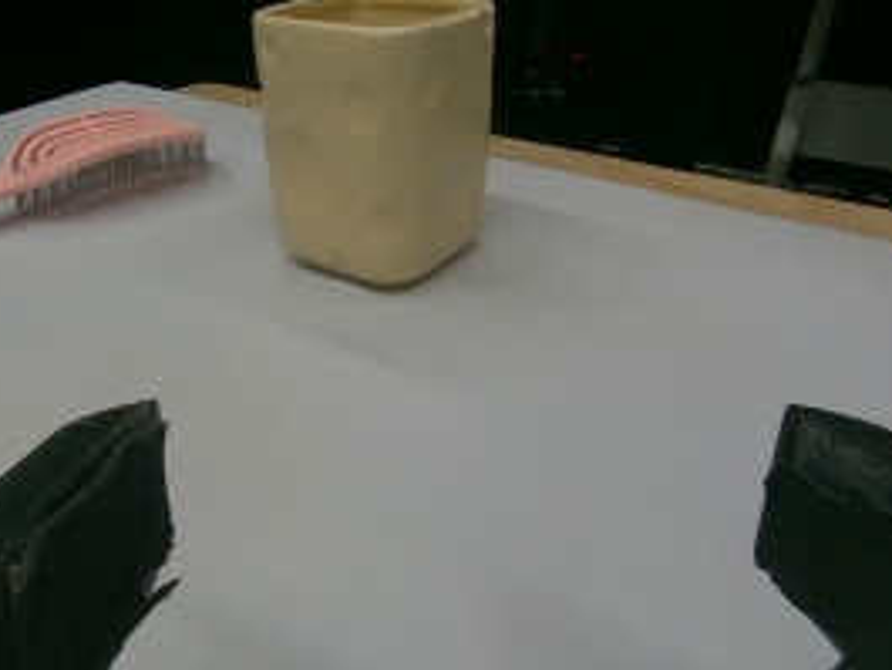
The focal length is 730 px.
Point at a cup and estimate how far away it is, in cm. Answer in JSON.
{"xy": [375, 136], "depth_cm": 28.6}
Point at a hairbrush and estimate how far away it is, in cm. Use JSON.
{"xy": [11, 176], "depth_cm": 40.0}
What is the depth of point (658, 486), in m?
0.23
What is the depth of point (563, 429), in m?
0.26
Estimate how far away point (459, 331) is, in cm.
30.7
